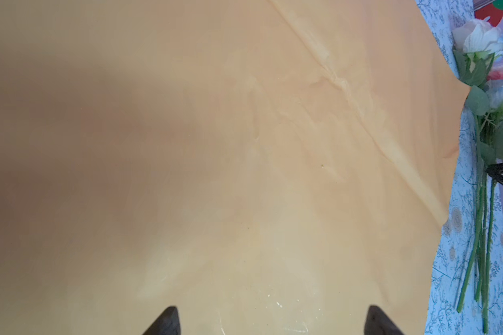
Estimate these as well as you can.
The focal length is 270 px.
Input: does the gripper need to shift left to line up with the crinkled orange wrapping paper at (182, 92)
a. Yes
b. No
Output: a. Yes
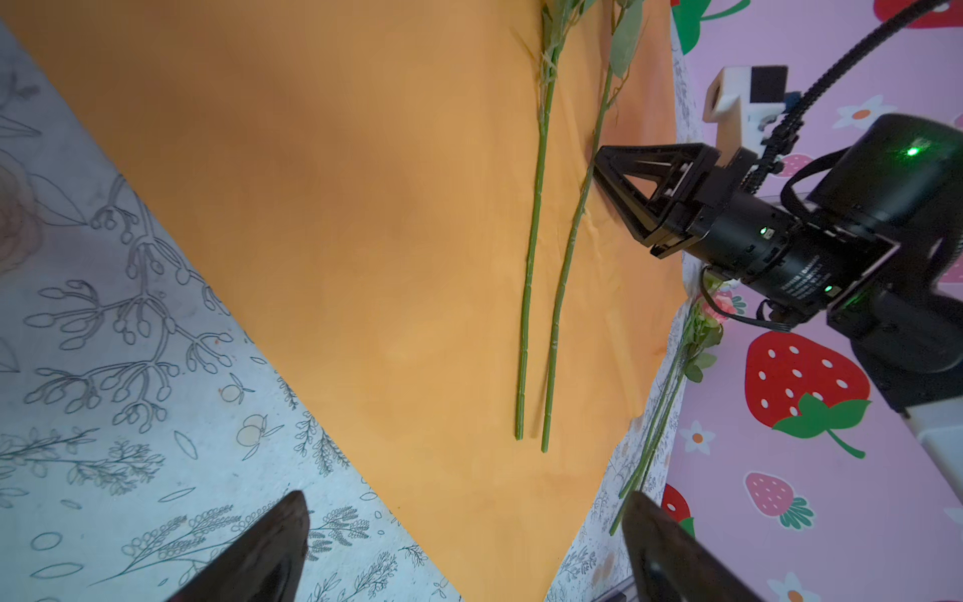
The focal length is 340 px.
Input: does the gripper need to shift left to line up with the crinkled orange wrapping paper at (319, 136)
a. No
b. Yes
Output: b. Yes
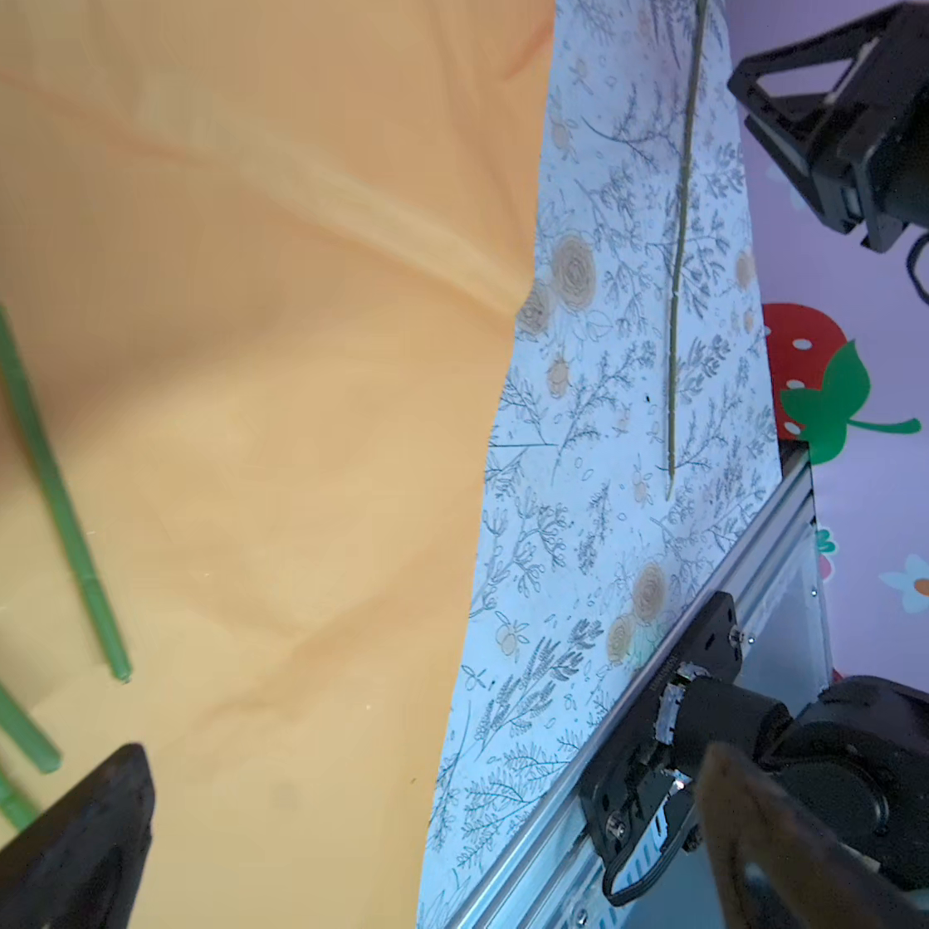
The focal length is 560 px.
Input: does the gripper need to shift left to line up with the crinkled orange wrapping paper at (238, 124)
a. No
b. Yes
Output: b. Yes
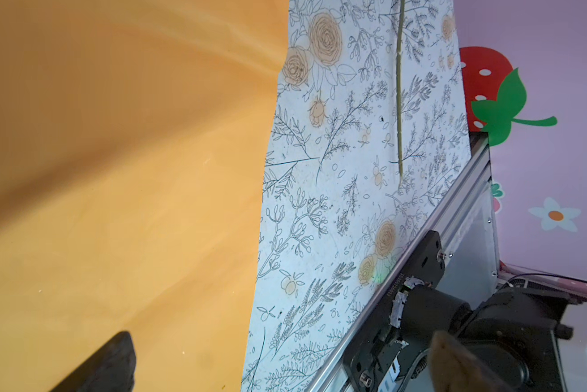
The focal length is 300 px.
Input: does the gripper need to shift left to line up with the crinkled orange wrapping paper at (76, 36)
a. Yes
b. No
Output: a. Yes
